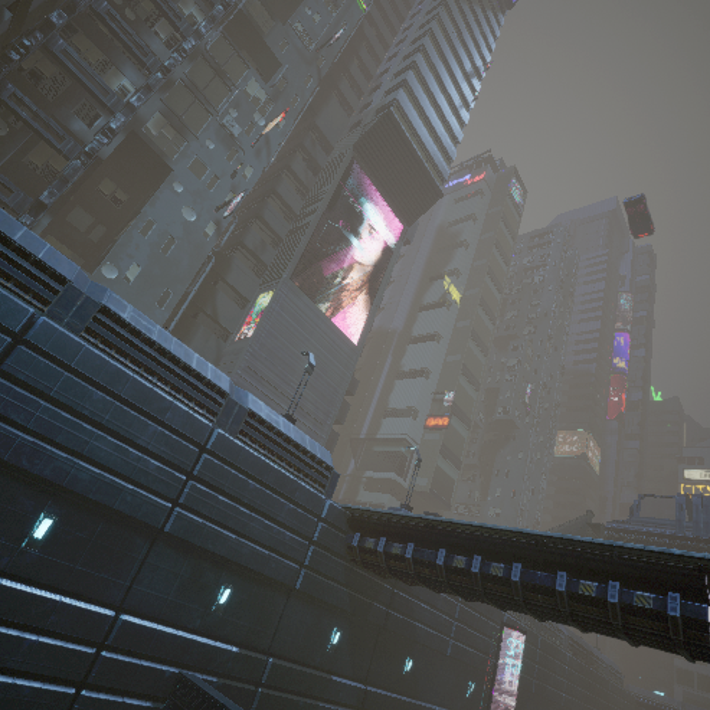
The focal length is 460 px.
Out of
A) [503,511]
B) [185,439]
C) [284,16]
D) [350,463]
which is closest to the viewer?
[185,439]

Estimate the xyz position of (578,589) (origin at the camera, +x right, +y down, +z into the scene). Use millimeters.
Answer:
(6328, 6701, 12860)

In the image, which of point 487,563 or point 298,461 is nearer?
point 487,563

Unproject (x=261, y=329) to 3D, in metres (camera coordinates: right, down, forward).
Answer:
(-6.32, -1.63, 30.98)

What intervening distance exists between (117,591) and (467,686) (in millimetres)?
21495

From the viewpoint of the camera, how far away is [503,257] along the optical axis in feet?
248

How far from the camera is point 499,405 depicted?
71776mm

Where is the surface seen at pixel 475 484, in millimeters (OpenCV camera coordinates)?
(18688, 20311, 70803)

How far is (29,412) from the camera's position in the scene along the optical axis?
11336 millimetres

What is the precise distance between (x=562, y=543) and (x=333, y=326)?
980 inches

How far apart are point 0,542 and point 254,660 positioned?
901cm

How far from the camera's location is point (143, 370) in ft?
46.3

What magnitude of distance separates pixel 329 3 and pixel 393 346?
39.5m

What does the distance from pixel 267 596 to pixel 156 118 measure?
92.6ft

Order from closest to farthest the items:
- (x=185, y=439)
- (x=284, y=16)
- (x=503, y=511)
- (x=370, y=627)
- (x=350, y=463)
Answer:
(x=185, y=439) → (x=370, y=627) → (x=284, y=16) → (x=350, y=463) → (x=503, y=511)

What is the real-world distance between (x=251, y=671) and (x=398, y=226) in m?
40.4

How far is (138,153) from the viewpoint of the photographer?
29.2 m

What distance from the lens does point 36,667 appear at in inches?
417

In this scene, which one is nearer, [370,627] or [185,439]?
[185,439]

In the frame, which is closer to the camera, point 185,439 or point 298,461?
point 185,439

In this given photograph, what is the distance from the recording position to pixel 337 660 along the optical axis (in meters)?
18.0

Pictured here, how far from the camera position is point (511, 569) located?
14.2 metres

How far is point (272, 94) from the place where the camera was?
36665 millimetres
